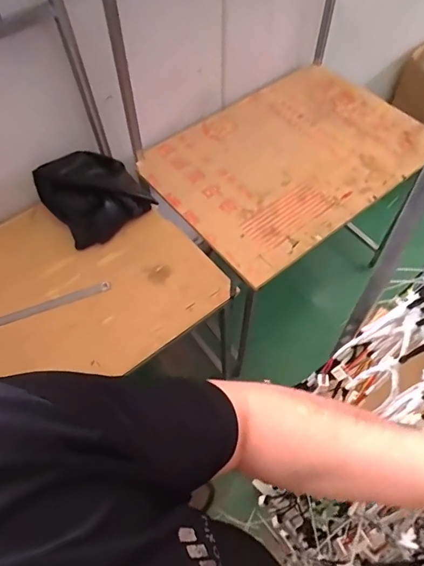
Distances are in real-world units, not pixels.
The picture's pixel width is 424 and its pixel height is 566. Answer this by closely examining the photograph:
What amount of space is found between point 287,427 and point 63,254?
87.8 cm

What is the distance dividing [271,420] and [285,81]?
140.5 centimetres

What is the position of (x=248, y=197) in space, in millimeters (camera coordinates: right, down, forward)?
(109, -251, 1228)

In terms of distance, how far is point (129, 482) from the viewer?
26.0 centimetres

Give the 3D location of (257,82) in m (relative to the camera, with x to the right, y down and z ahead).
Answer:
(0.164, -0.721, 1.506)

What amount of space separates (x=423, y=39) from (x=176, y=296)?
199.0 centimetres

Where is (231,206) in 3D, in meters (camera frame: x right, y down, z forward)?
(0.055, -0.222, 1.209)

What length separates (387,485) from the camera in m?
0.37

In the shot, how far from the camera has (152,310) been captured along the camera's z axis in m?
1.03

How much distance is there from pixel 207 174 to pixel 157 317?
0.52m

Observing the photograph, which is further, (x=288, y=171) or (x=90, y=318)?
(x=288, y=171)

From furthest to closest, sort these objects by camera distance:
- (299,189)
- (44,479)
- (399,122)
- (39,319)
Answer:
(399,122) → (299,189) → (39,319) → (44,479)

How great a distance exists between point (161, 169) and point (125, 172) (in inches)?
11.37

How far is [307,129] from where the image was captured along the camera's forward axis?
4.629 ft

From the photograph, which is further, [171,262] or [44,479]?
[171,262]

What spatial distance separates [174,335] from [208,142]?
700 millimetres

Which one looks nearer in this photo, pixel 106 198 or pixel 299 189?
pixel 106 198

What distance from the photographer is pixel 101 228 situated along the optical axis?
3.620 feet

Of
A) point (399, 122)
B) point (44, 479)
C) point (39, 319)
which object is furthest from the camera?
point (399, 122)

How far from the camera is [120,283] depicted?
105.9cm

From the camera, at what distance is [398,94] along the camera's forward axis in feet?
7.32

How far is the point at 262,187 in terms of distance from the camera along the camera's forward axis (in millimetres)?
1278

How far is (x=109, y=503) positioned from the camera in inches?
9.54
